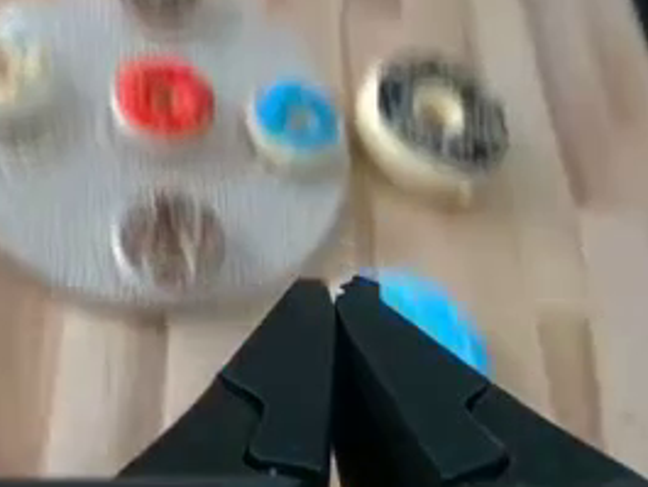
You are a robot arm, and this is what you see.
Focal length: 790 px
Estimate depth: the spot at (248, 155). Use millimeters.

407 mm

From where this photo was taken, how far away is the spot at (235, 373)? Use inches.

3.0 in

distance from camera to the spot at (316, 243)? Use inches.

15.8 in

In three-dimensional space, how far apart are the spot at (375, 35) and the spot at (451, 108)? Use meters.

0.081 m

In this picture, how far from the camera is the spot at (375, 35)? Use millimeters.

488 mm

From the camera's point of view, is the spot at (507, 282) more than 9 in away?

Yes

